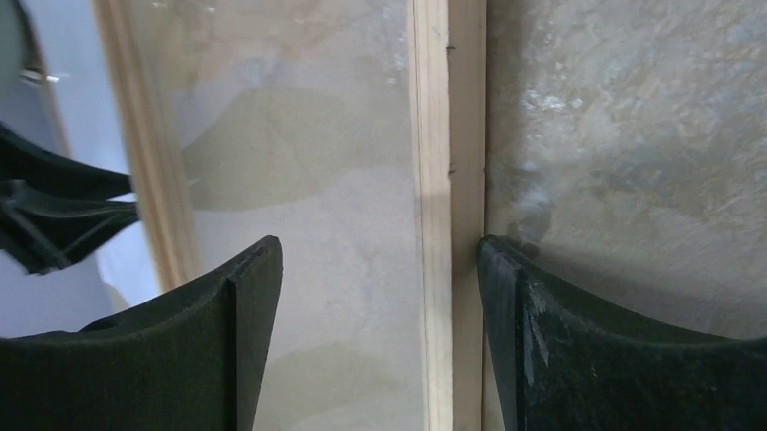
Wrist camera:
Give the distance from the end effector fingertips to the pane at (270, 35). Use centimeters. Round it. Answer in JSON.
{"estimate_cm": 12}
